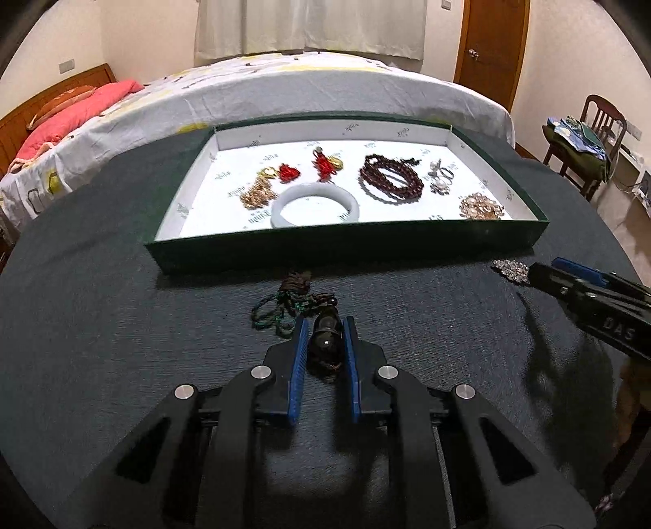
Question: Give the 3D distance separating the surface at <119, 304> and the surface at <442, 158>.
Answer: approximately 38.3 cm

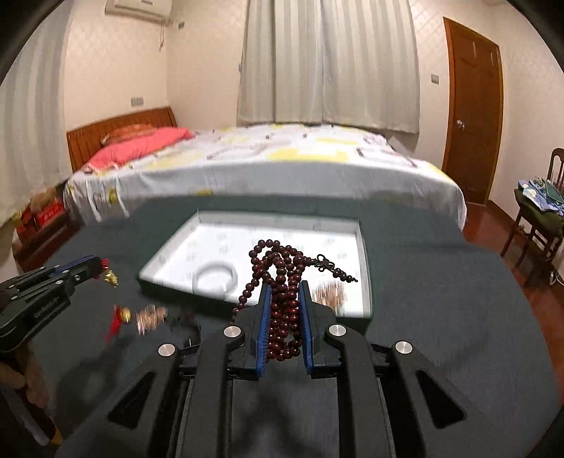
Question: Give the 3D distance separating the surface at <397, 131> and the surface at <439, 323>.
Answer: approximately 196.7 cm

